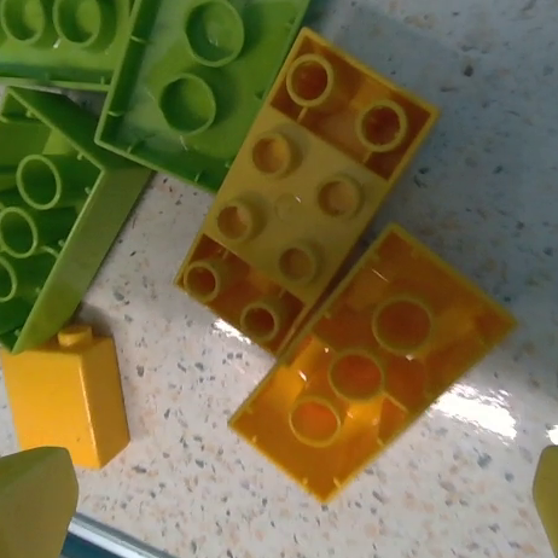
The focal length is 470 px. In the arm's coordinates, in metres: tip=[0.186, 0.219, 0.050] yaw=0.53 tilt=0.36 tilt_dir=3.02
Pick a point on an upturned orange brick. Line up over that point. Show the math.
Upturned orange brick: at (373, 364)
Going straight down, the gripper lands at: (327, 421)
Gap right in the picture ≈ 0.011 m
Gap up in the picture ≈ 0.015 m
Picture right, in the arm's axes = (cos(yaw), sin(yaw)) = (cos(0.53), sin(0.53)) = (0.863, 0.506)
Picture up, in the arm's axes = (-sin(yaw), cos(yaw)) = (-0.506, 0.863)
Move = gap right * picture right + gap up * picture up = 0.011 * (0.863, 0.506) + 0.015 * (-0.506, 0.863) = (0.002, 0.019) m
New position = tip + move = (0.186, 0.219) + (0.002, 0.019) = (0.188, 0.238) m
Length of the move = sqrt(0.002^2 + 0.019^2) = 0.019 m
Lined up before moving (within 0.02 m)? 0.019 < 0.02, so yes
